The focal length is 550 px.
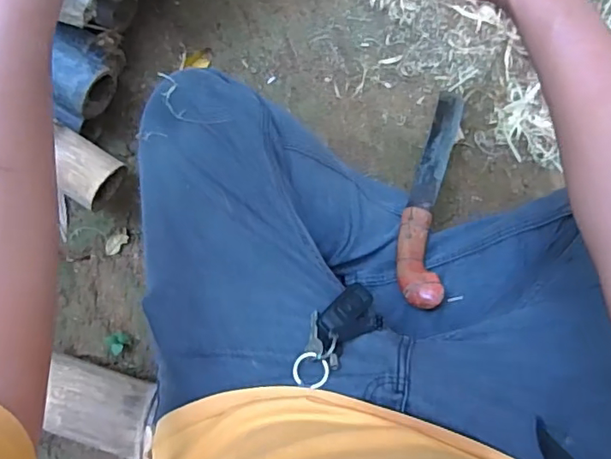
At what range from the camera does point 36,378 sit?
36.1 centimetres

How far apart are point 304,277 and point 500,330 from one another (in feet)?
0.659

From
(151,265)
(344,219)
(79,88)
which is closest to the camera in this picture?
(151,265)

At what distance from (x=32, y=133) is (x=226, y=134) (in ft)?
0.785

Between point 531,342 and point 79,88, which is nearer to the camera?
point 531,342

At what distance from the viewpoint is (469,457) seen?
45.6 centimetres

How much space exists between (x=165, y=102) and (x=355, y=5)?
0.387 metres

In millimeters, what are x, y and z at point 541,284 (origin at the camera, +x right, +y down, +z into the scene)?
(232, 54, 536)

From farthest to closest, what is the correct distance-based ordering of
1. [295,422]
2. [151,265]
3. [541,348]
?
[151,265] → [541,348] → [295,422]

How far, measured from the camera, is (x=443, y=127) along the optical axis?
0.753m

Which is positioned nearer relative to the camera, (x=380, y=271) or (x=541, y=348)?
(x=541, y=348)

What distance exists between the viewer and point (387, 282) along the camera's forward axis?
652 millimetres

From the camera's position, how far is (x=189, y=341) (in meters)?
0.517

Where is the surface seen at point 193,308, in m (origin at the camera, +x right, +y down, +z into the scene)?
(-0.108, 0.076, 0.526)

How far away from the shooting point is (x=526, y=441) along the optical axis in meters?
0.469

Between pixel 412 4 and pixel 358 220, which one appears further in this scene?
pixel 412 4

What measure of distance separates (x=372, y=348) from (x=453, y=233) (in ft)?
0.721

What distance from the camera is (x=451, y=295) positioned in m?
0.608

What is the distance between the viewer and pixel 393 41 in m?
0.808

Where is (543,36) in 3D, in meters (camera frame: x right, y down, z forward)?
(0.175, -0.141, 0.399)

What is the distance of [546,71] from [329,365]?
30.3 cm

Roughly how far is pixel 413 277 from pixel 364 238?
3.19 inches

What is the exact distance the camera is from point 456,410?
485mm
